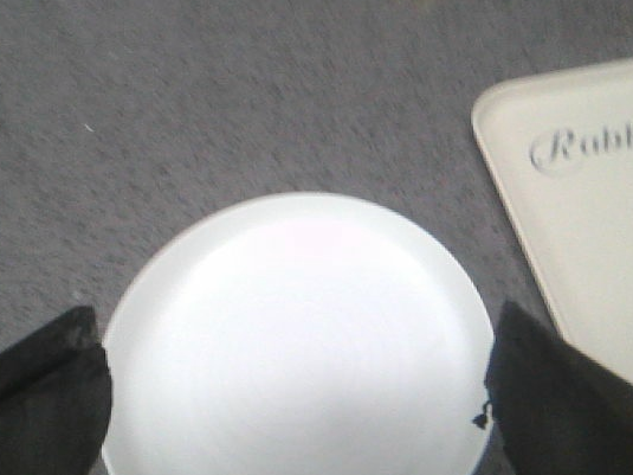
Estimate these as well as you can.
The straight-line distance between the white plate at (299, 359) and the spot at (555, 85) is 23.2 centimeters.
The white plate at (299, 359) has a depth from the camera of 29.1 centimeters.
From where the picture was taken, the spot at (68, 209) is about 35.3 centimeters away.
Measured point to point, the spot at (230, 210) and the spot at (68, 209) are 11.1 centimeters apart.
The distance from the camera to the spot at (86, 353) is 9.6 centimeters.
